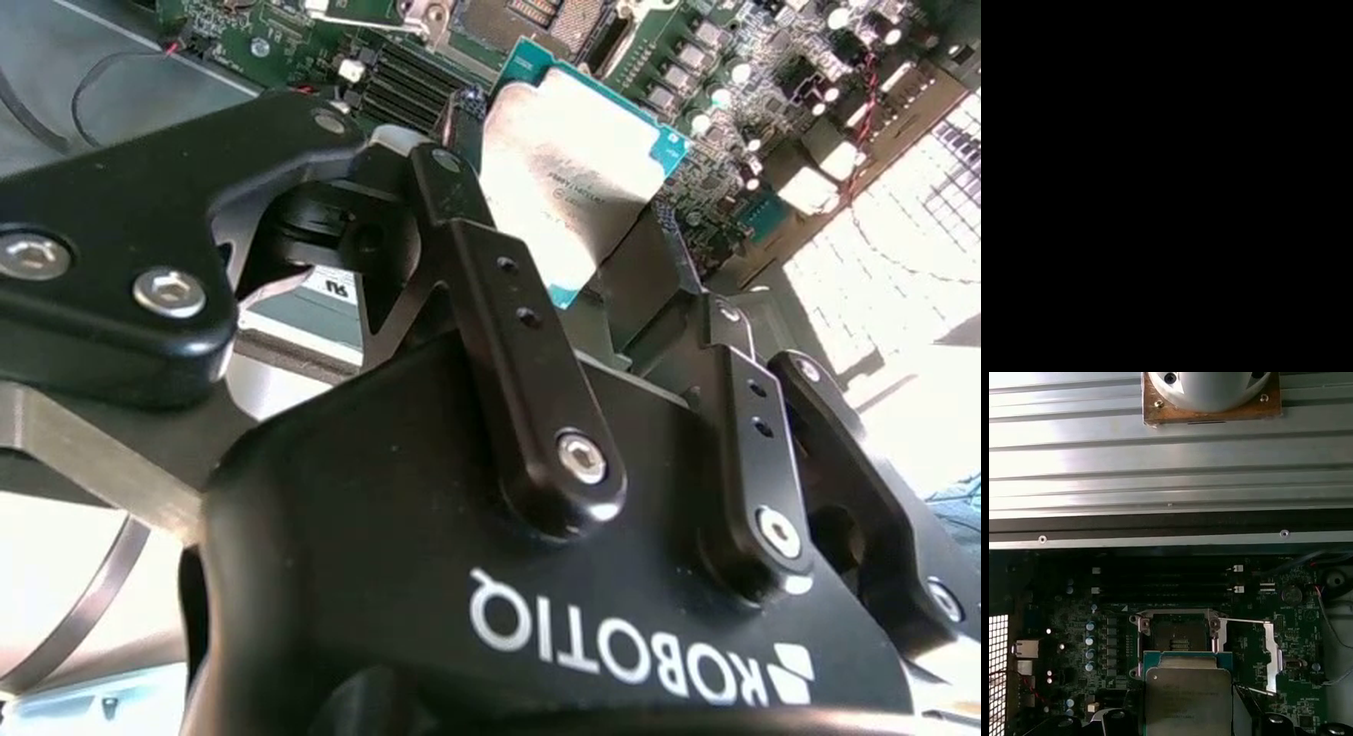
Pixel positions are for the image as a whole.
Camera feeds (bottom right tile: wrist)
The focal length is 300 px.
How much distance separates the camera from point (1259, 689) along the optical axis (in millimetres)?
302

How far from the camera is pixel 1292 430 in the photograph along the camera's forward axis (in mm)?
355

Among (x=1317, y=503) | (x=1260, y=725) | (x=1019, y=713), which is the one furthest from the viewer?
(x=1317, y=503)

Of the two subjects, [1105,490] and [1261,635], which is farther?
[1105,490]

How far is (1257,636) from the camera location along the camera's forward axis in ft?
1.01

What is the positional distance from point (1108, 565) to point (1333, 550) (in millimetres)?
206

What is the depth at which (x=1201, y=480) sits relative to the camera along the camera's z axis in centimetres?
34.9

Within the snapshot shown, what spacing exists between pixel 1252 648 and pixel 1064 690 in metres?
0.20

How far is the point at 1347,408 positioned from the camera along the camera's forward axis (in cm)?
35.7

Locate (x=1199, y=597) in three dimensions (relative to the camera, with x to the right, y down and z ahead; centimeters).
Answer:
(2.9, 4.5, 31.2)

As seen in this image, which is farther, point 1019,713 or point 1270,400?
point 1270,400

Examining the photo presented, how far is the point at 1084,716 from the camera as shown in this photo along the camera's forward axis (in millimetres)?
299

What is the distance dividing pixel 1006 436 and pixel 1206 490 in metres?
0.25

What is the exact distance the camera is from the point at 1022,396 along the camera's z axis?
36.3 centimetres

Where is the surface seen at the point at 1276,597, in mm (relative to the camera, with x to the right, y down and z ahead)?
(106, 44, 313)

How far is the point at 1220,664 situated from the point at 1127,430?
0.29 metres

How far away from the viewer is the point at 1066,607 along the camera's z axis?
0.31m
